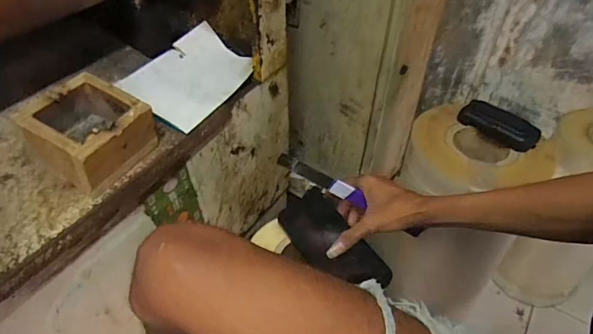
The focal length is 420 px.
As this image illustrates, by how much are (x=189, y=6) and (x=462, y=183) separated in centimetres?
56.9

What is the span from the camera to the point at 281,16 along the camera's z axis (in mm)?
701

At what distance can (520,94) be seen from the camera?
100.2 centimetres

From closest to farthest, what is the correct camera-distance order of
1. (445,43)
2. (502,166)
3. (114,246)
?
1. (502,166)
2. (114,246)
3. (445,43)

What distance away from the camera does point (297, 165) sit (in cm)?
57.1

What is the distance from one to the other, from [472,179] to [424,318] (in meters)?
0.225

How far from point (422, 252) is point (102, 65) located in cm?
66.0

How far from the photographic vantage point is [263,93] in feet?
2.489

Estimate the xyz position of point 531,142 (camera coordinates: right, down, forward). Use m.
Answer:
(0.324, -0.033, 0.573)

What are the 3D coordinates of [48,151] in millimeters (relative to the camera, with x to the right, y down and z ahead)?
(-305, -20, 511)

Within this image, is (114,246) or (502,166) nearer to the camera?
(502,166)

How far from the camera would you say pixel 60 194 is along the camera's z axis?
54.1 cm

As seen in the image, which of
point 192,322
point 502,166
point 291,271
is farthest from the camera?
point 502,166

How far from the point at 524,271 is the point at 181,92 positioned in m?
0.839

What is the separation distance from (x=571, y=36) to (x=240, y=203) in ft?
2.538

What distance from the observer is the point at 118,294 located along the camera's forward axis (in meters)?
0.646

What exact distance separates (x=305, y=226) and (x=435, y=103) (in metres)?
0.693

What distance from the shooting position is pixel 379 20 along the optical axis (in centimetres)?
88.3

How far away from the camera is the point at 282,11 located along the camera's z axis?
698 millimetres

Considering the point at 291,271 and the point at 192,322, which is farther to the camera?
the point at 291,271

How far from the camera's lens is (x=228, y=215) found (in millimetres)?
833

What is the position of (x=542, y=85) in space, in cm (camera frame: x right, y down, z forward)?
(56.7, -18.7, 95.7)

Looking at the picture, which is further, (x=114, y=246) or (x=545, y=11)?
(x=545, y=11)
